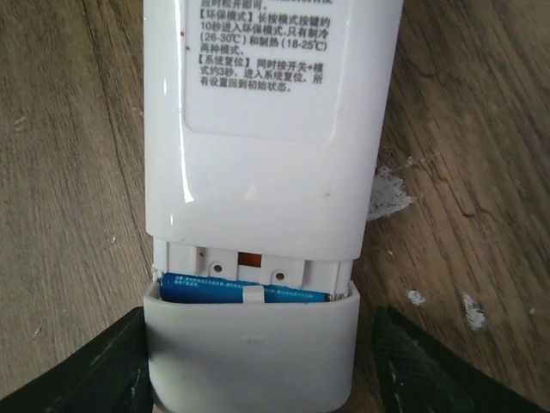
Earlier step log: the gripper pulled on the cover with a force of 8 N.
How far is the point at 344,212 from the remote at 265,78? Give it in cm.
About 3.3 centimetres

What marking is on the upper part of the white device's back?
It has lines of dark printed Chinese text.

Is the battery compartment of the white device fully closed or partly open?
Partly open

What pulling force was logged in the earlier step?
8 N

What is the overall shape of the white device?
It is a long, roughly rectangular shape with rounded corners at the bottom end.

